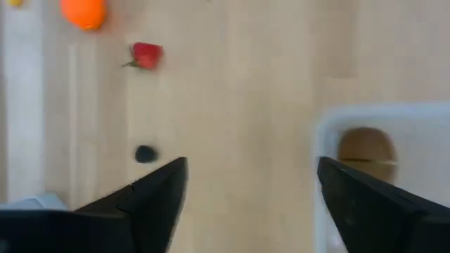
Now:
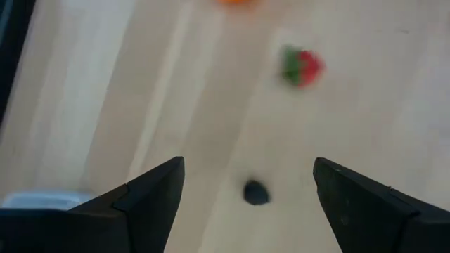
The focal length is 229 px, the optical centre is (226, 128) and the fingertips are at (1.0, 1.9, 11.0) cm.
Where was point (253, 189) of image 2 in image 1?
[142, 151]
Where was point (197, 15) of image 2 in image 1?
[79, 46]
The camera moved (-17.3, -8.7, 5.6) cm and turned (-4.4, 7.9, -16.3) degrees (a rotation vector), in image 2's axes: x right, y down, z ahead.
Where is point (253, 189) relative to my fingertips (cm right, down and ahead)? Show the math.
Match in image 1: (142, 151)
Lens distortion: small
With the camera's turn undone = (142, 151) rotated by (4.4, -7.9, 16.3) degrees = (104, 104)
Parallax in x = 104 - 253 = -149 px
Pixels from centre = 104 - 226 = -122 px
Depth = (focal length · move right - pixels from centre · move ahead) / parallax = (229 · (-17.3) - (-122) · 5.6) / (-149) = (-3961.7 - (-683.2)) / (-149) = -3278.5 / (-149) = 22.0 cm
Right of the camera = (x - centre x) · depth / focal length = (253 - 226) · 22.0 / 229 = 2.6 cm
Down from the camera = (y - centre y) · depth / focal length = (189 - 128) · 22.0 / 229 = 5.9 cm
Offset = (right, down, depth) - fingertips = (2.6, 5.9, 22.0) - (1.0, 1.9, 11.0) = (1.6, 4.0, 11.0) cm
Between the fingers? no
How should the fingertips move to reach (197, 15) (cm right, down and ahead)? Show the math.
Match in image 1: (79, 46)
Lens distortion: small
With the camera's turn undone = (79, 46) rotated by (4.4, -7.9, 16.3) degrees = (60, -33)
Parallax in x = 60 - 197 = -137 px
Pixels from centre = 60 - 226 = -166 px
Depth = (focal length · move right - pixels from centre · move ahead) / parallax = (229 · (-17.3) - (-166) · 5.6) / (-137) = (-3961.7 - (-929.6)) / (-137) = -3032.1 / (-137) = 22.1 cm
Right of the camera = (x - centre x) · depth / focal length = (197 - 226) · 22.1 / 229 = -2.8 cm
Down from the camera = (y - centre y) · depth / focal length = (15 - 128) · 22.1 / 229 = -10.9 cm
Offset = (right, down, depth) - fingertips = (-2.8, -10.9, 22.1) - (1.0, 1.9, 11.0) = (-3.8, -12.8, 11.1) cm
Between the fingers? no
